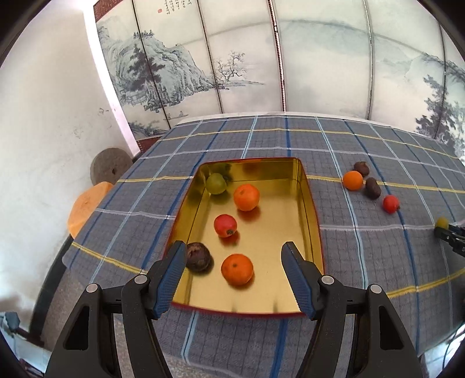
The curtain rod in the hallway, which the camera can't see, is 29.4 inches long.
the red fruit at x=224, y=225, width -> 3.1cm
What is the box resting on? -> A blue-grey surface with a plaid pattern
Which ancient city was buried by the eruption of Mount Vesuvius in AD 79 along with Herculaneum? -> Pompeii
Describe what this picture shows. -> A robot gripper's dark fingers reach toward a shallow wooden-looking box holding several round, fruit-like items, with more of them lying to its right.
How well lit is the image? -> It is brightly and evenly lit, with the main items easy to see.
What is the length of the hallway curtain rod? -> 29.4 inches
